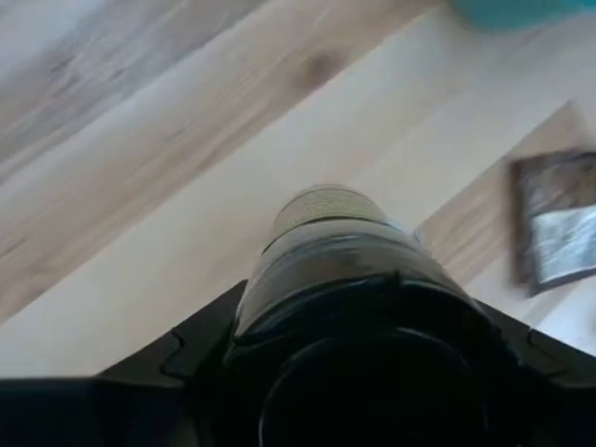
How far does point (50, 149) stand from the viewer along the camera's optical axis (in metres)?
0.16

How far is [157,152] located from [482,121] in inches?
6.52

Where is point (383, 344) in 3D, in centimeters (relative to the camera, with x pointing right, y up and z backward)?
(1.3, -1.9, -6.1)

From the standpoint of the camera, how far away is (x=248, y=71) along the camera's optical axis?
0.18 meters

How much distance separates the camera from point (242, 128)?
0.597 ft

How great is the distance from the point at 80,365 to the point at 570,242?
0.27 metres

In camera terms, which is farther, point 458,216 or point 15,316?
point 458,216

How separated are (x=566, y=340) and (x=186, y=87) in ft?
0.87

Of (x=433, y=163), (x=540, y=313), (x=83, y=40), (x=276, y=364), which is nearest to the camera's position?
(x=276, y=364)

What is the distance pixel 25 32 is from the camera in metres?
0.16

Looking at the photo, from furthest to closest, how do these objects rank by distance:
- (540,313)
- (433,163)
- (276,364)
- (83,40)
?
(540,313) → (433,163) → (83,40) → (276,364)

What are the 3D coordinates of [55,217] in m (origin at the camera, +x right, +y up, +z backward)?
(-0.101, 0.002, -0.168)

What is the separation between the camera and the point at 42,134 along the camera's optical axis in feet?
0.53

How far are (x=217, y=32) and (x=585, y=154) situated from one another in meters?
0.22

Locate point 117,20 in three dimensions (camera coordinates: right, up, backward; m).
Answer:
(-0.073, 0.082, -0.164)

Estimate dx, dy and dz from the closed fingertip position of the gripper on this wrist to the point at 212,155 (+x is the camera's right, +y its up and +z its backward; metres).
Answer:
(-0.050, 0.050, -0.071)

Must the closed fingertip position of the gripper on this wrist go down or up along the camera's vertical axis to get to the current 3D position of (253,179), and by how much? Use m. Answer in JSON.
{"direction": "up", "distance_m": 0.040}

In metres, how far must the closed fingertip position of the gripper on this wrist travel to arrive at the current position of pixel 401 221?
0.11

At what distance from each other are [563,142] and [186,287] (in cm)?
22.2

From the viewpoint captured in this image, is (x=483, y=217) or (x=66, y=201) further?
(x=483, y=217)

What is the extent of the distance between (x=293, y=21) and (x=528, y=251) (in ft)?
0.59

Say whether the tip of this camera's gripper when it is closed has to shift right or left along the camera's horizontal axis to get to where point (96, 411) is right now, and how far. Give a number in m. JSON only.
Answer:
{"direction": "left", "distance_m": 0.030}

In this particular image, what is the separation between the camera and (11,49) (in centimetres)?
15.6

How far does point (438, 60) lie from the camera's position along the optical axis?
0.662 feet

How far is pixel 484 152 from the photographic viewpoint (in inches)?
8.48

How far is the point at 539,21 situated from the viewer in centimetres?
18.6

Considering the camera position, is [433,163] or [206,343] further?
[433,163]
